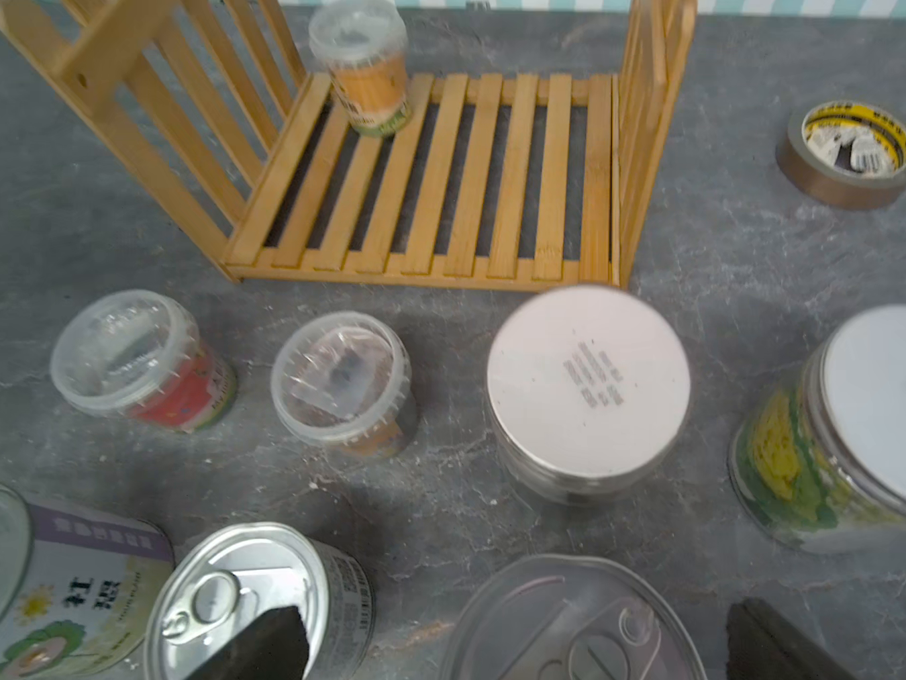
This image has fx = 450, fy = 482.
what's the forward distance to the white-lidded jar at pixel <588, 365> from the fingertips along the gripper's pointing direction ~111 millimeters
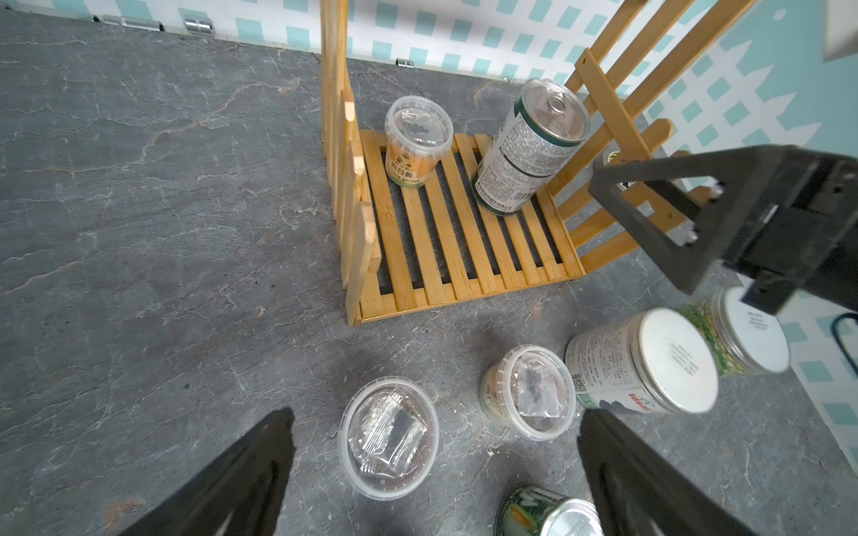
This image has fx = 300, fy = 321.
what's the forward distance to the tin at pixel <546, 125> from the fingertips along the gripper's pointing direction ~226 millimeters
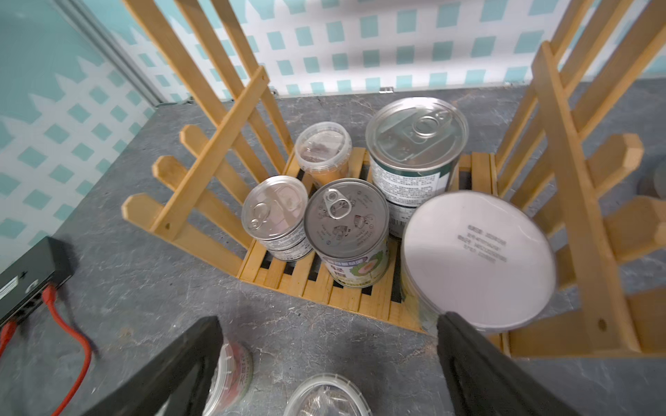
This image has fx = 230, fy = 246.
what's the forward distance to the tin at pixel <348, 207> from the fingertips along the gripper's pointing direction ~126 millimeters
